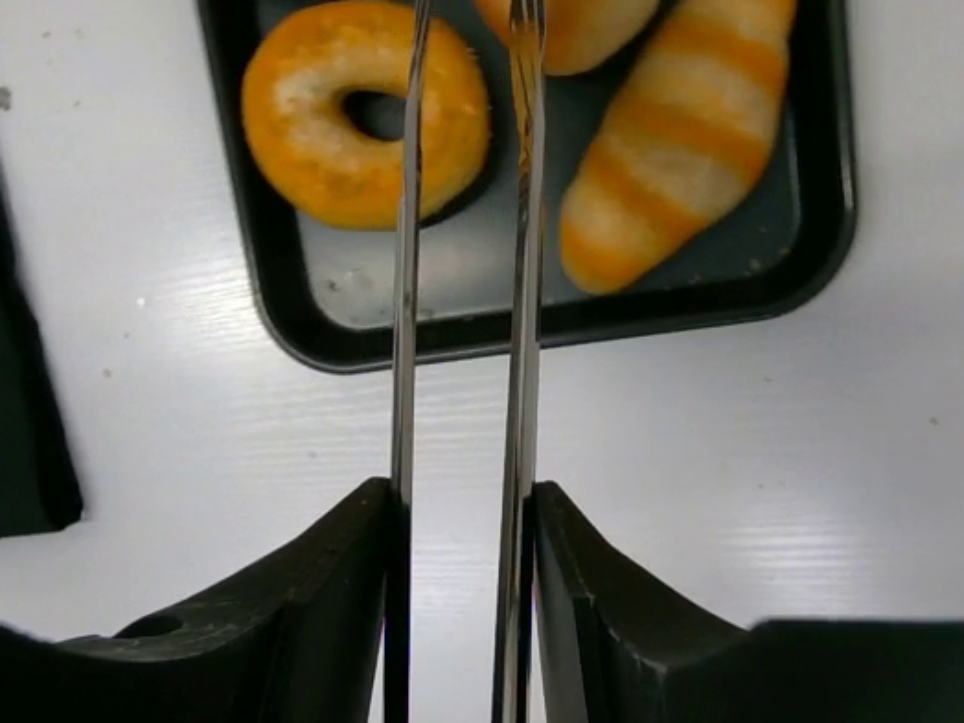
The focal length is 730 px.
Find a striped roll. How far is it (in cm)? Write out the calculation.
Location: (679, 142)
Opposite edges: (622, 87), (761, 177)
Size in the image = √((761 - 622)² + (177 - 87)²) = 166 px
True size ≈ 6.1 cm
Depth = focal length · true size / size in the image = 730 · 6.1 / 166 = 26.8 cm
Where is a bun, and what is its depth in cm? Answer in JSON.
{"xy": [593, 13], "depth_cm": 23.9}
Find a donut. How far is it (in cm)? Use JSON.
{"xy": [339, 120], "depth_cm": 28.1}
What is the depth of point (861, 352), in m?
0.292
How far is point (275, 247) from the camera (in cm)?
31.2
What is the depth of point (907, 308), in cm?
28.6
